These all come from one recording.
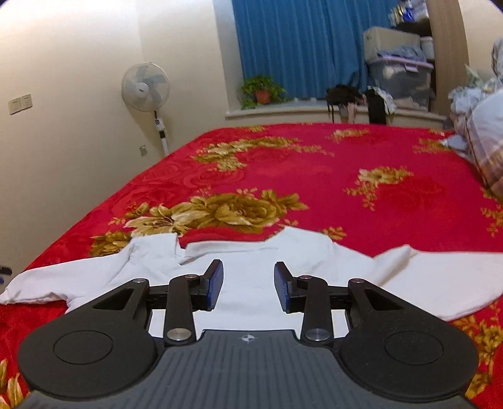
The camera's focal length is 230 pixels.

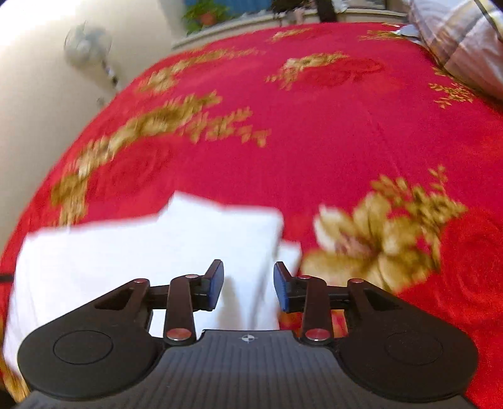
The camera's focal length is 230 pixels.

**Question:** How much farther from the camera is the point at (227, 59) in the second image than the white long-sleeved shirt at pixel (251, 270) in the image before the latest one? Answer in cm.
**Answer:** 41.3 centimeters

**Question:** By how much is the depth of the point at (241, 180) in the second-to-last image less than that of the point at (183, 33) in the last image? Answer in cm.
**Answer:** 94.0 centimeters

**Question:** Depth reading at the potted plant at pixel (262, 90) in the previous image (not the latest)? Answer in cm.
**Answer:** 204.0 centimeters

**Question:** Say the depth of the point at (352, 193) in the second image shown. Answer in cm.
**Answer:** 24.7 centimeters

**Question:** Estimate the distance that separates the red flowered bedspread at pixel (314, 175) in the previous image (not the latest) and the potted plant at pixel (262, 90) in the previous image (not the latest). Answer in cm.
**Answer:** 171.9 centimeters

